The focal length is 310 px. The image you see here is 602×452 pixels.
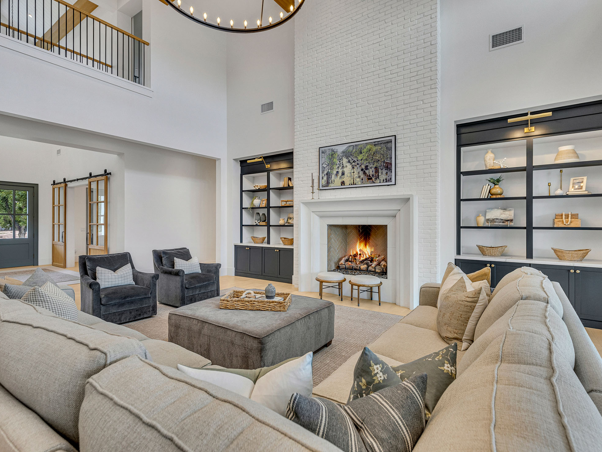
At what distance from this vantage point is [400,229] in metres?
4.61

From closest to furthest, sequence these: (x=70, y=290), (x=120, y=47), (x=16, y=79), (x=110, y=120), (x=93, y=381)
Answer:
(x=93, y=381) < (x=70, y=290) < (x=16, y=79) < (x=110, y=120) < (x=120, y=47)

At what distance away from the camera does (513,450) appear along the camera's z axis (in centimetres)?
46

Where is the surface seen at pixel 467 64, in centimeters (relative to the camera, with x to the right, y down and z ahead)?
(229, -223, 439)

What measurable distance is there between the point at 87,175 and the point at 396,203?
267 inches

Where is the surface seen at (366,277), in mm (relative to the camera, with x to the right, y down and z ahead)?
(940, 744, 4552)

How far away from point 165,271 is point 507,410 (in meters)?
4.40

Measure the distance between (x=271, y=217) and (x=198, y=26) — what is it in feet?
13.9

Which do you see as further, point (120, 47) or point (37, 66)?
point (120, 47)

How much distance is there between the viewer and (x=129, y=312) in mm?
3551

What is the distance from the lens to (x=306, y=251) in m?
5.39

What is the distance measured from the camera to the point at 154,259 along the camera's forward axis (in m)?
4.50

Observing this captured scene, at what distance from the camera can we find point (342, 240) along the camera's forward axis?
5673 millimetres

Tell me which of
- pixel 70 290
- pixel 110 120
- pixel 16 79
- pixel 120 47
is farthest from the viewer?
pixel 120 47

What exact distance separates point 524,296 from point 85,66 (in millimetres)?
5847

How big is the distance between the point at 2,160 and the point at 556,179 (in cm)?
1150

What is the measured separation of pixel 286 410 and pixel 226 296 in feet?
7.76

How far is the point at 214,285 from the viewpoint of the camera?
455 cm

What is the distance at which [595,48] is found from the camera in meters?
3.69

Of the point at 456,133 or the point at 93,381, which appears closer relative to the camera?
the point at 93,381

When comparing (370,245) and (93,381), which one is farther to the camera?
(370,245)

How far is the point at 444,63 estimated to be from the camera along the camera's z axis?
14.9 ft

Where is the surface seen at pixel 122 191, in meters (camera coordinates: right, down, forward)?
(-3.45, -0.67, 5.85)
